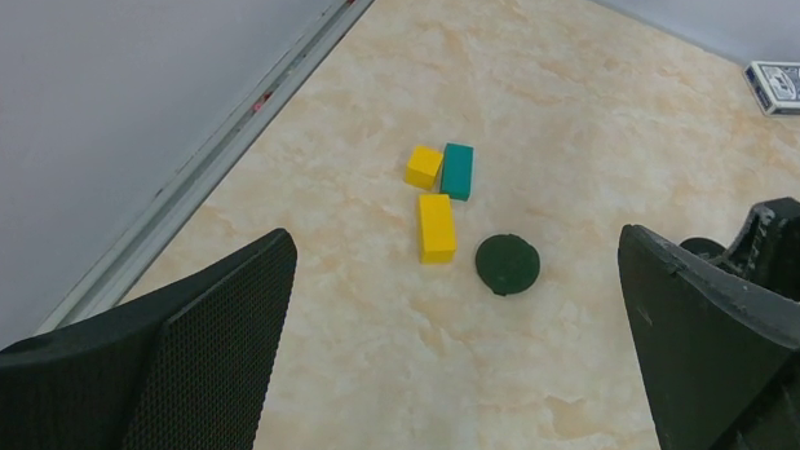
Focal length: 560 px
- Ranked by vertical place in the image, with rank 1 nearest the top edge, which of the teal block at [456, 172] or the dark green round disc has the higher-numbered rank?
[A] the teal block
[B] the dark green round disc
- B
- Counting pixel rows from the top of the image, which of the dark green round disc or the teal block at [456, 172] has the higher row index?
[A] the dark green round disc
[B] the teal block
- A
